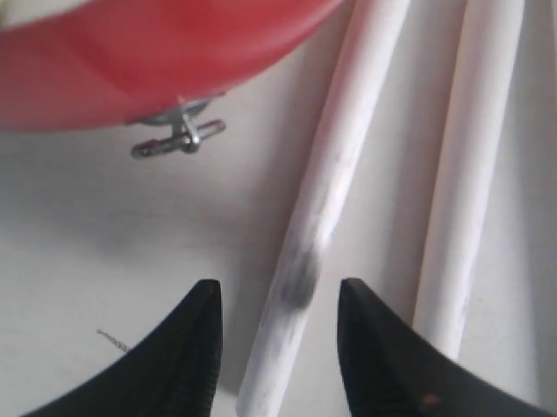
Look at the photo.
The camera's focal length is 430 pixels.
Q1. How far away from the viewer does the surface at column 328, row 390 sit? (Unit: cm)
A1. 15.2

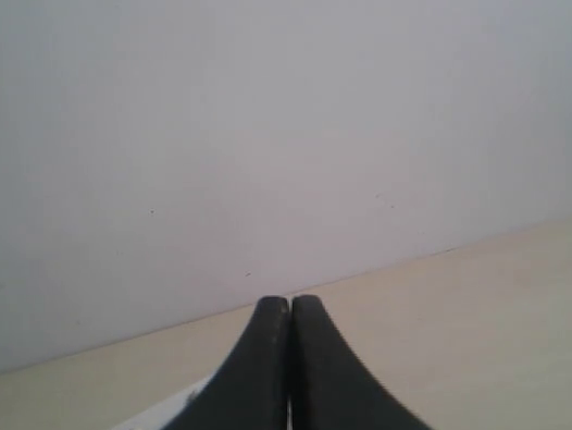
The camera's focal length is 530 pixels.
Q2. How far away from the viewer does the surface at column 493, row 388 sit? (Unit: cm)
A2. 44.9

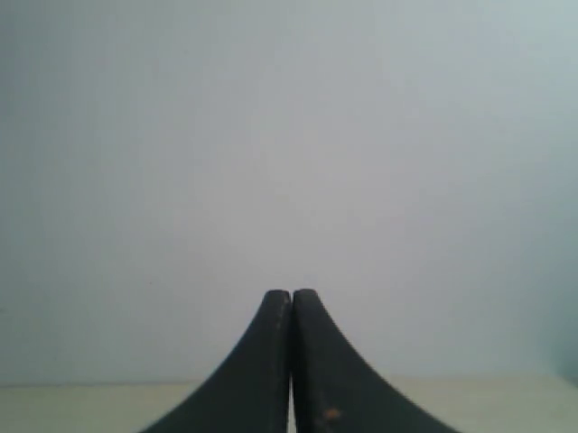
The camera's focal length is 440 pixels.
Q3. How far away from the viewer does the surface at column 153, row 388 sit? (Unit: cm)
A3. 68.8

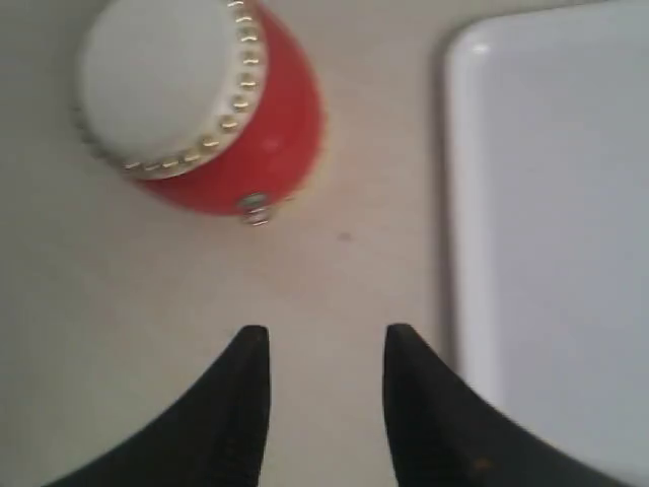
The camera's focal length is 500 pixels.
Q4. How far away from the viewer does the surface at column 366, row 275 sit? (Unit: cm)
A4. 30.7

